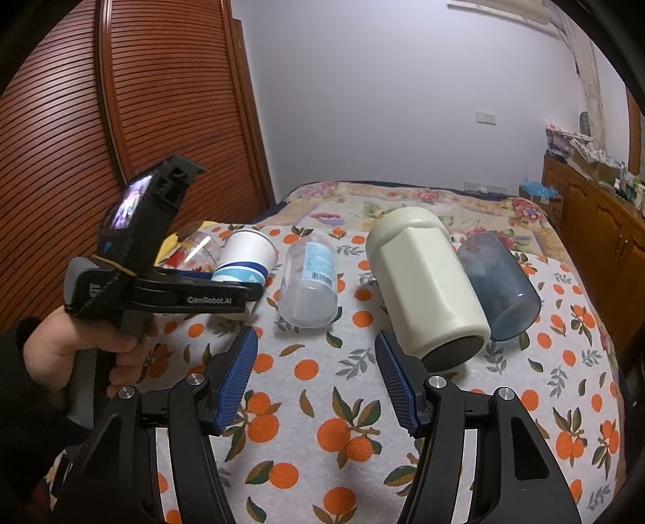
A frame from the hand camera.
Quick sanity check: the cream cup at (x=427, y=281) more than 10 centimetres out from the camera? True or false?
true
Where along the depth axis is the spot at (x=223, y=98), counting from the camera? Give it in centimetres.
90.7 centimetres
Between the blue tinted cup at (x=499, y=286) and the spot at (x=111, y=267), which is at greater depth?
the blue tinted cup at (x=499, y=286)
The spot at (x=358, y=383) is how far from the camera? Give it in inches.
7.3 inches
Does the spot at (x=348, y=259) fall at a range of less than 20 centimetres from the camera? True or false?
false
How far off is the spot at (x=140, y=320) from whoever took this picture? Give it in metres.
0.133 metres
